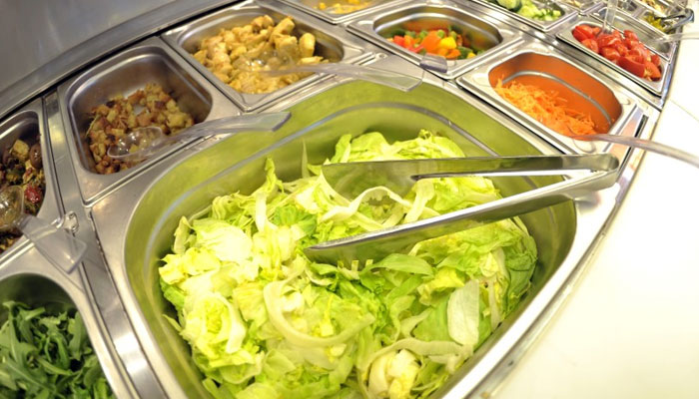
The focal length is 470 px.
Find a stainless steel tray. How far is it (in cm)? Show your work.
Position in the image: (558, 79)
Endpoints: (474, 69), (642, 121)
Apparent size = √((642 - 474)² + (121 - 69)²) = 176 px
Actual size ≈ 17.5 cm
Distance from the camera = focal length · actual size / apparent size = 470 · 17.5 / 176 = 46.7 cm
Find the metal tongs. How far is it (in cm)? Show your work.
Position in the image: (465, 216)
Endpoints: (304, 249), (618, 166)
Apparent size = √((618 - 304)² + (249 - 166)²) = 325 px
Actual size ≈ 21.2 cm
Distance from the camera = focal length · actual size / apparent size = 470 · 21.2 / 325 = 30.7 cm
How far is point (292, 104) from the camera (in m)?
0.380
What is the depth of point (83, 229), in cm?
29.4
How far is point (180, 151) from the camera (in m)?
0.340
